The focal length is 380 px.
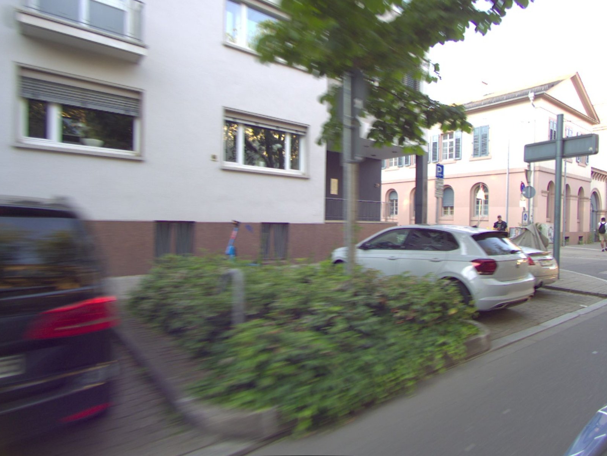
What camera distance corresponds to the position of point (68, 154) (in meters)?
7.60

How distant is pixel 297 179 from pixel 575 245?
2038 centimetres

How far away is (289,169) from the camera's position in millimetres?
11067

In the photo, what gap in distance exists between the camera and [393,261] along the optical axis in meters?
6.73

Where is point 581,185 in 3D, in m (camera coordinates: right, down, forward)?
(18.98, -2.78, 25.45)

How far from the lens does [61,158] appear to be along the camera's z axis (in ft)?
24.8

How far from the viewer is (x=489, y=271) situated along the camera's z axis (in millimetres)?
5540

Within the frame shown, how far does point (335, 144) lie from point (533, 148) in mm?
6498

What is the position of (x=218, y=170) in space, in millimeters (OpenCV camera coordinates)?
(-2154, -1405, 9550)

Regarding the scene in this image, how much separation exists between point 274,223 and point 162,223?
3071 mm

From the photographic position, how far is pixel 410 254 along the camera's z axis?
6.47 metres

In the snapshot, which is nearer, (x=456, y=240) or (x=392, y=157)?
(x=456, y=240)

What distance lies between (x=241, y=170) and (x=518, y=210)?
762 inches

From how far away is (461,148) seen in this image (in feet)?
83.6

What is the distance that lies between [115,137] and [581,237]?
93.6ft

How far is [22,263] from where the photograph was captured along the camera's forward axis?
2.31 metres

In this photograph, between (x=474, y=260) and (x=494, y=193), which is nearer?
(x=474, y=260)

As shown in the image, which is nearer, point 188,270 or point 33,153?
point 188,270

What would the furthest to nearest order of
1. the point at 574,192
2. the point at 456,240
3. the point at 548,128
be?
the point at 574,192 > the point at 548,128 > the point at 456,240

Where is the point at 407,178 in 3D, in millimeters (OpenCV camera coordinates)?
(8083, -3653, 29057)

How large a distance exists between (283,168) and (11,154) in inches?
245

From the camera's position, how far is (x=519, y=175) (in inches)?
886

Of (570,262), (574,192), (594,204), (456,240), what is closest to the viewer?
(456,240)
